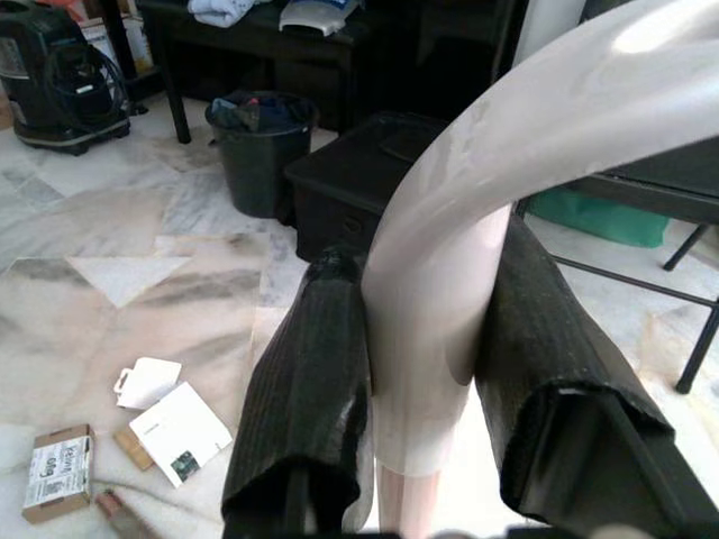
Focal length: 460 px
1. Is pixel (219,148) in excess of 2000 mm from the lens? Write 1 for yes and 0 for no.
0
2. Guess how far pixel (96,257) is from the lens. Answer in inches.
It's about 43.8 in away.
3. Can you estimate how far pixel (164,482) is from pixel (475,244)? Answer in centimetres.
82.2 cm
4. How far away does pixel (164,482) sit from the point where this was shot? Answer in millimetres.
Estimated at 722 mm.
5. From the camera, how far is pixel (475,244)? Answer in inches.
I'd say 2.4 in.
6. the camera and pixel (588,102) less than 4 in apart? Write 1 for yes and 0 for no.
1
